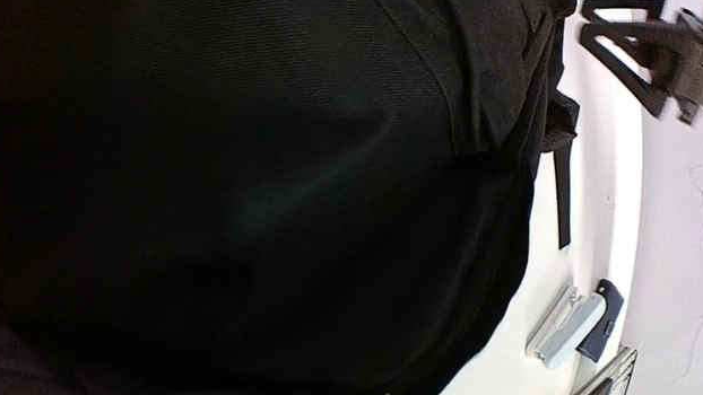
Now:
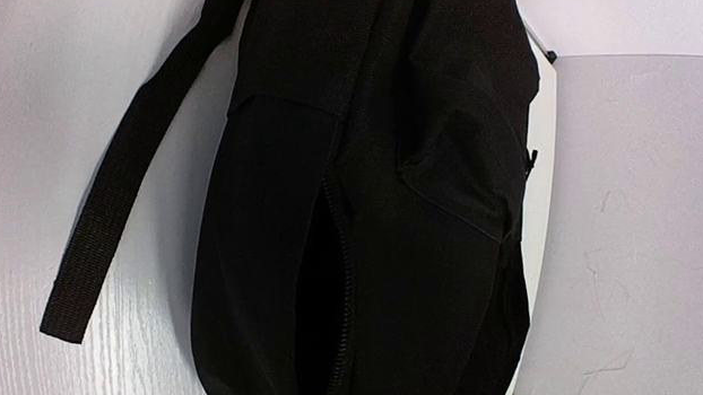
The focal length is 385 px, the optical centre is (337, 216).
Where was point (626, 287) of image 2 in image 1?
out of view
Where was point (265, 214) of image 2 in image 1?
[86, 83]
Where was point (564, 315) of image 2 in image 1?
[673, 245]
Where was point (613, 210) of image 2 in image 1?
out of view
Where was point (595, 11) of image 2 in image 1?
out of view
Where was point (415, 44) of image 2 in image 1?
out of view
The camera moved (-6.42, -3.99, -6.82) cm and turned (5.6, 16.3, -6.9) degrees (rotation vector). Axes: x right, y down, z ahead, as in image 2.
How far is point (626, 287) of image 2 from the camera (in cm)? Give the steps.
Match in image 1: out of view, so can't triangulate
Estimated depth ≈ 58.1 cm
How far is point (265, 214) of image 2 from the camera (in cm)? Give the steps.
Match in image 1: (86, 83)
Lens distortion: too large to triangulate
Estimated depth ≈ 13.9 cm
